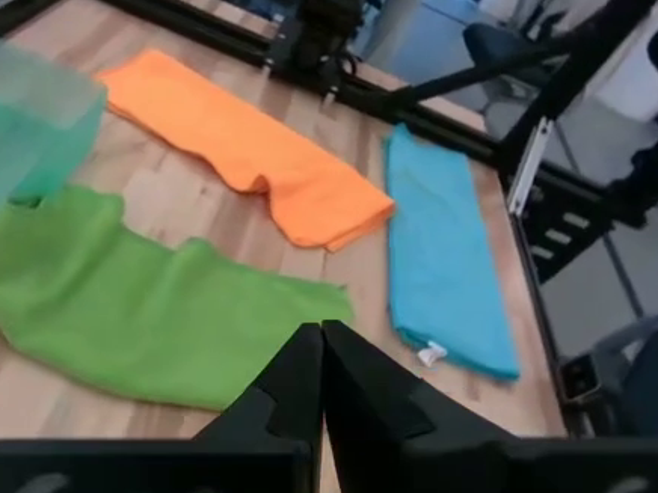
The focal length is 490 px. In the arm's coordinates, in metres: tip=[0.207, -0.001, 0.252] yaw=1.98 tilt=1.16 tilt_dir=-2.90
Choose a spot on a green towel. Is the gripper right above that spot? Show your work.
Green towel: at (148, 308)
Where the gripper would land: below the image
Gap right in the image ≈ -0.031 m
Gap up in the image ≈ 0.191 m
Image right, in the arm's axes = (cos(yaw), sin(yaw)) = (cos(1.98), sin(1.98)) = (-0.398, 0.917)
Image up, in the arm's axes = (-sin(yaw), cos(yaw)) = (-0.917, -0.398)
Move = gap right · image right + gap up · image up = -0.031 · (-0.398, 0.917) + 0.191 · (-0.917, -0.398) = (-0.163, -0.104) m
New position = tip + move = (0.207, -0.001) + (-0.163, -0.104) = (0.044, -0.105) m
Length of the move = √((-0.163)² + (-0.104)²) = 0.193 m
Lined up (within 0.02 m)? 0.193 ≥ 0.02, so no
